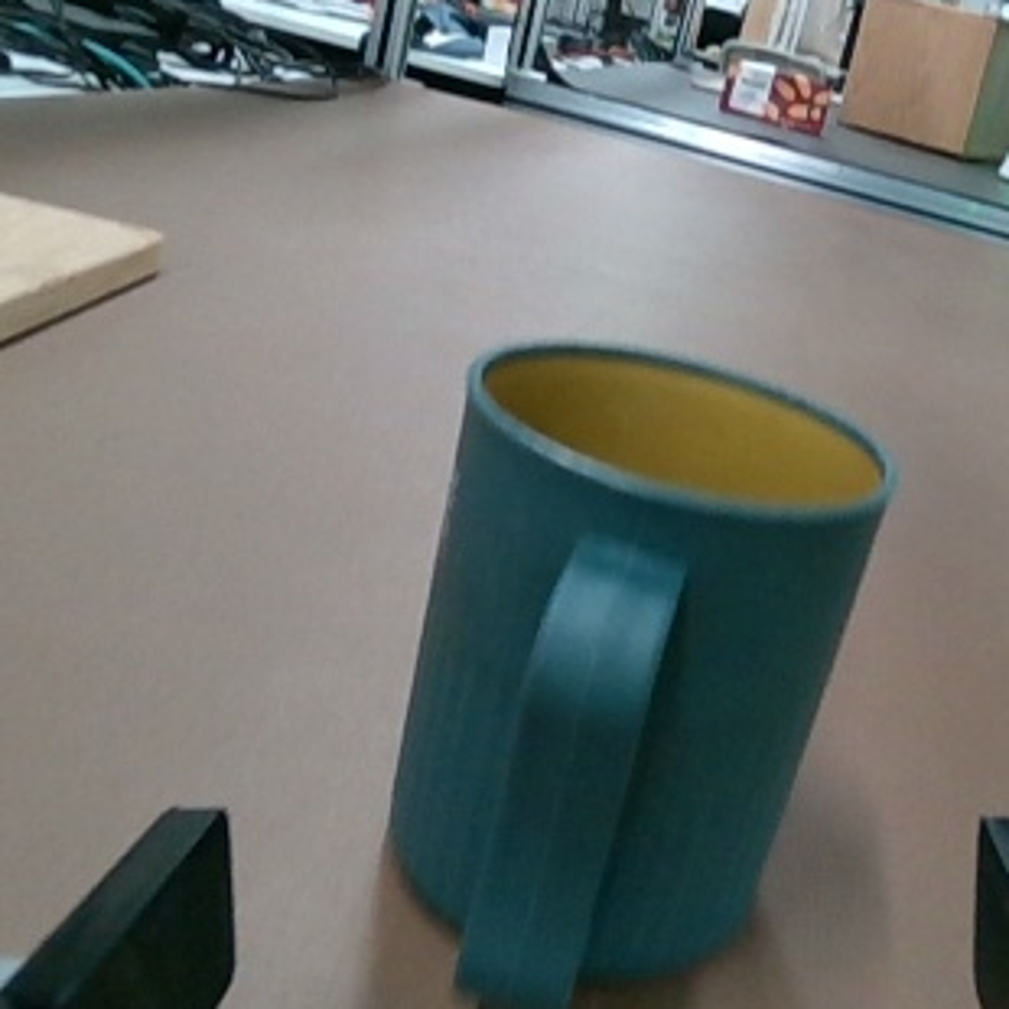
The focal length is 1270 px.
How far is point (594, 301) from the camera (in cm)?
71.8
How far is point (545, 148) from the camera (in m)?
1.291
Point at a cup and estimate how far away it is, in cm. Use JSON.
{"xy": [659, 519], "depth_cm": 20.1}
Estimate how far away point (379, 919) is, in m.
0.226
